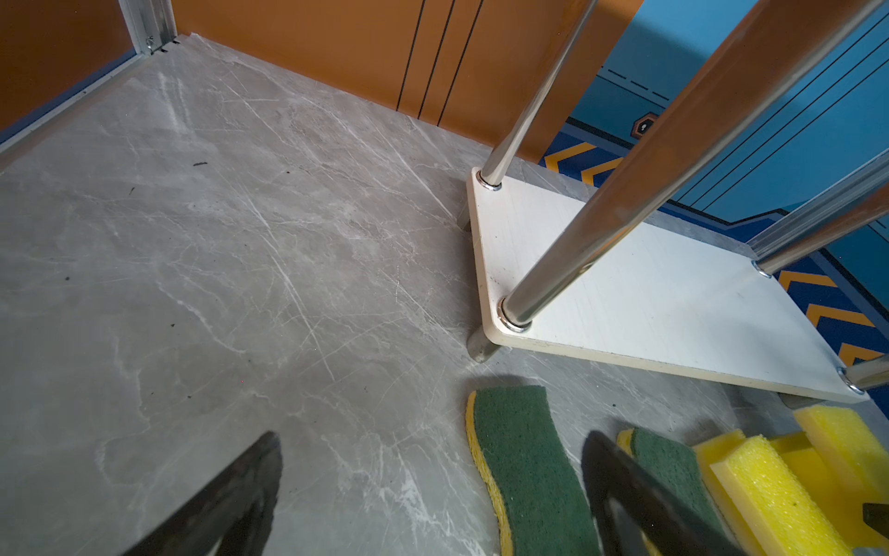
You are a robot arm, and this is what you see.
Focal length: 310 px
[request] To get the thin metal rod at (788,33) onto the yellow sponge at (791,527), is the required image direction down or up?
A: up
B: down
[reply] B
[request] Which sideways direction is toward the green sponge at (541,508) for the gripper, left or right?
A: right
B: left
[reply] A
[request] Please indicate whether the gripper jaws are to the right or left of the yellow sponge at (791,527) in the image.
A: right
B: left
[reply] B
